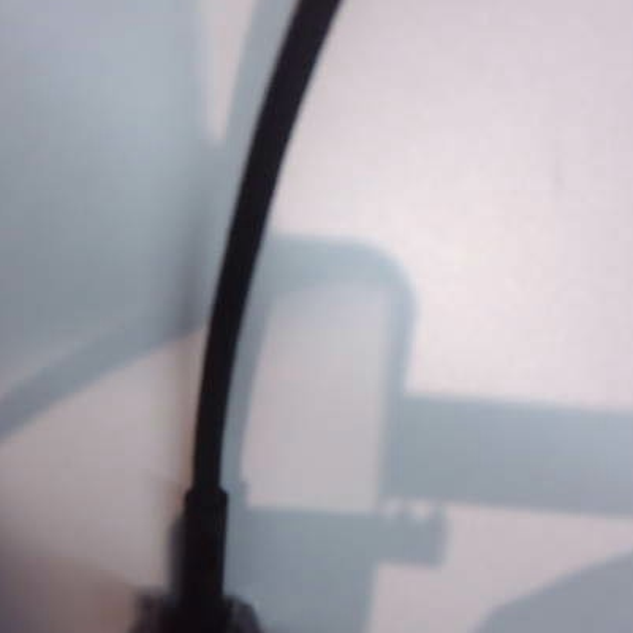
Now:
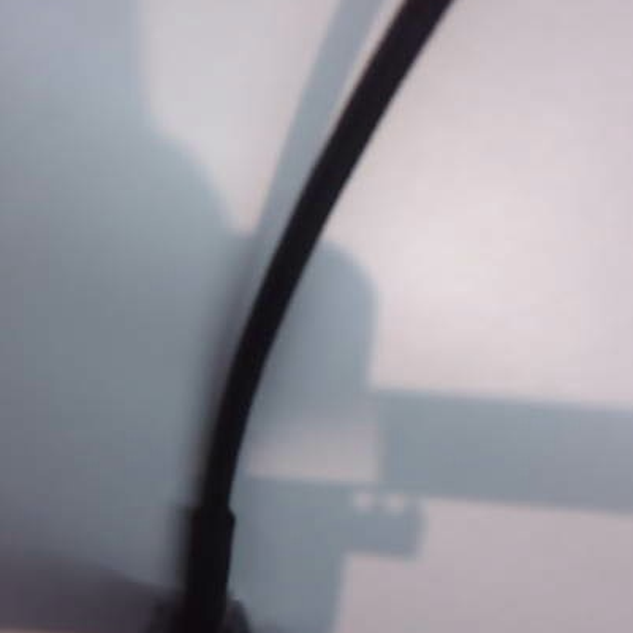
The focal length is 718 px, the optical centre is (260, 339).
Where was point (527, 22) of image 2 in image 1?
out of view
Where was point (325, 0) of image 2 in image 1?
out of view
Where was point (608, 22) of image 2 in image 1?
out of view
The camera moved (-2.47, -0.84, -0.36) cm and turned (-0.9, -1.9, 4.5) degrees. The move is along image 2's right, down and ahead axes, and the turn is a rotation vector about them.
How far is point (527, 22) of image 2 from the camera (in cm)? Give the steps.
In image 1: out of view, so can't triangulate
Depth ≈ 6.7 cm
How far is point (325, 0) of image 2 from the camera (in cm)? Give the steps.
In image 1: out of view, so can't triangulate
Depth ≈ 6.7 cm
